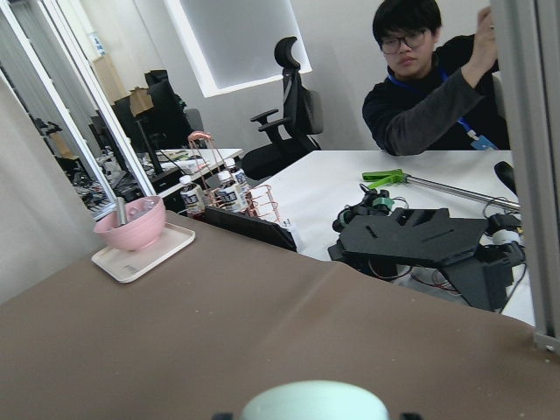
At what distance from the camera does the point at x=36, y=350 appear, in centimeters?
It's about 71.1 centimeters away.
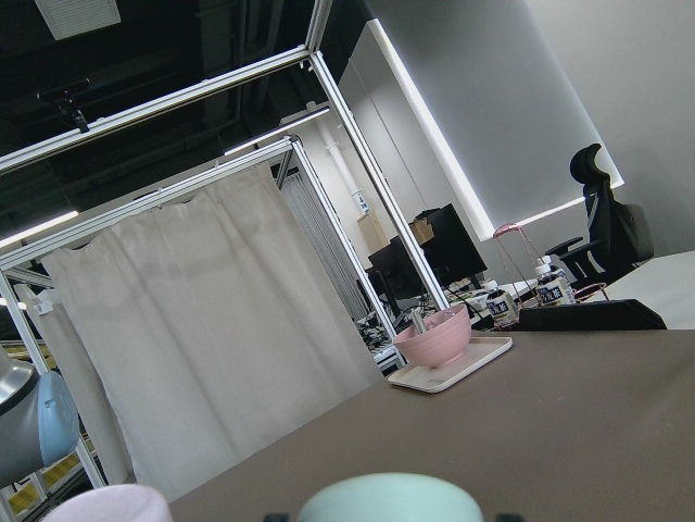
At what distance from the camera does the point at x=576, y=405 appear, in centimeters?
It's about 64.6 centimeters away.
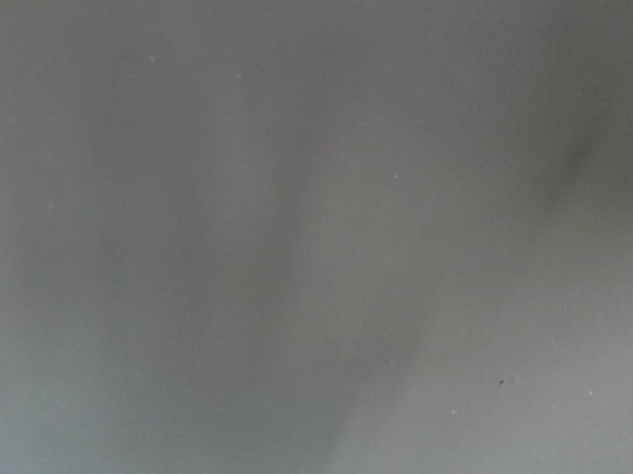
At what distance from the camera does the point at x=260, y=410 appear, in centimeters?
It's about 27.4 centimeters away.
